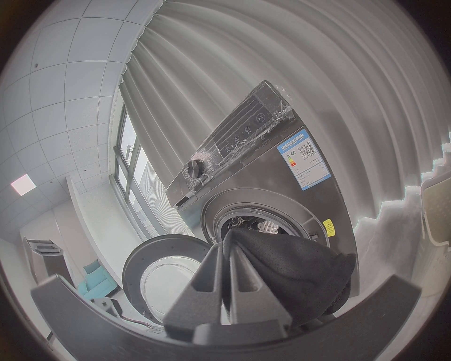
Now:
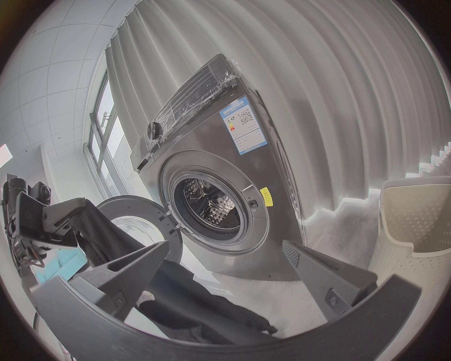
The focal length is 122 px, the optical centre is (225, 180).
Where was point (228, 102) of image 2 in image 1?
[286, 136]
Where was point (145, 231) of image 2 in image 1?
[193, 270]
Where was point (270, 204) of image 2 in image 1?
[333, 234]
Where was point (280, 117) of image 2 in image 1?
[313, 132]
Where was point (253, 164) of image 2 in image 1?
[316, 197]
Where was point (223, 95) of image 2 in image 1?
[279, 128]
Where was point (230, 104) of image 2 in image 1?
[288, 138]
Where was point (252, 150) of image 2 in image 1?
[315, 184]
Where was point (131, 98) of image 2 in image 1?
[155, 130]
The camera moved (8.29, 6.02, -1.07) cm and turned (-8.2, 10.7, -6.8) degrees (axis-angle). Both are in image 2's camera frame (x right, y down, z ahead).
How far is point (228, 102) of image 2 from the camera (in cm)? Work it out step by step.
Same point in image 1: (286, 136)
Lens distortion: too large to triangulate
Depth ≈ 23.3 cm
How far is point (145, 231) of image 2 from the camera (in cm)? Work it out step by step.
Same point in image 1: (193, 270)
Lens distortion: too large to triangulate
Depth ≈ 40.6 cm
